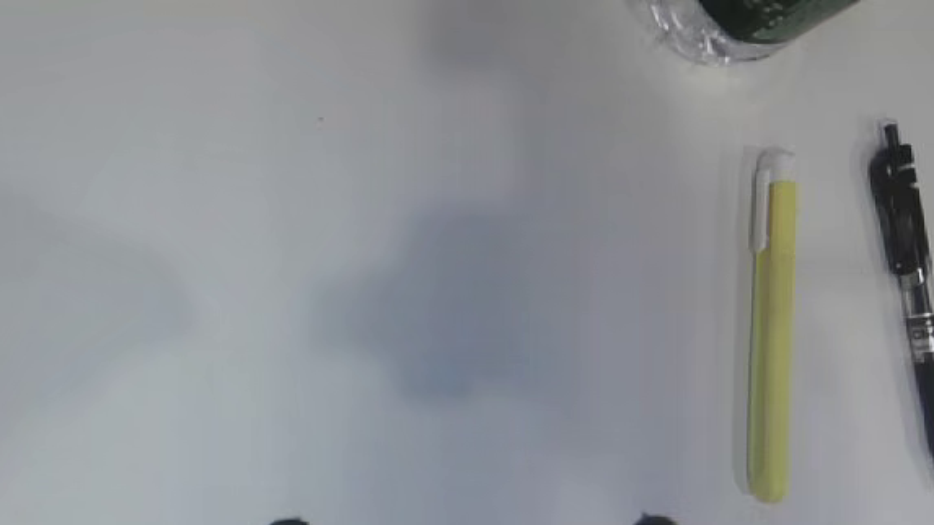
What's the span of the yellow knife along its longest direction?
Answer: 13.2cm
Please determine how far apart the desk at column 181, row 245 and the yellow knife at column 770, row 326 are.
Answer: 20.7cm
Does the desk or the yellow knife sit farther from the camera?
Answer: the yellow knife
